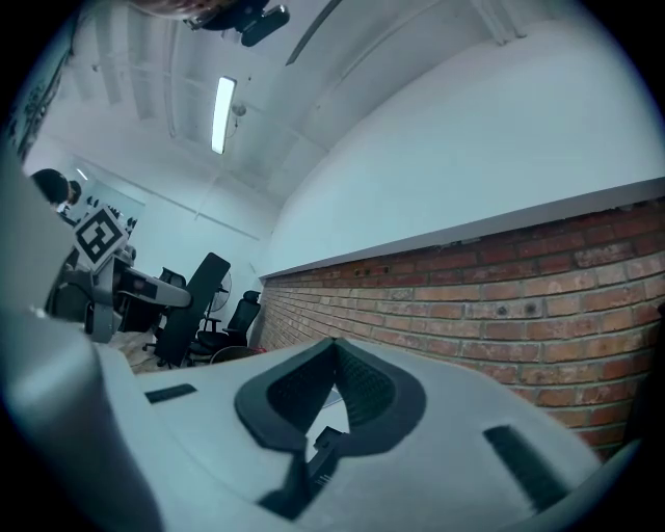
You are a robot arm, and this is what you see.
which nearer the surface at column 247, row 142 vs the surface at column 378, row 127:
the surface at column 378, row 127
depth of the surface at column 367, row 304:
2.4 ft
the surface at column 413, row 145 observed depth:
2.0 ft
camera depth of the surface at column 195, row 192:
7.5 ft
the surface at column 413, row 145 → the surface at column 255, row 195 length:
10.8 ft
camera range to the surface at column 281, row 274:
6.2 ft
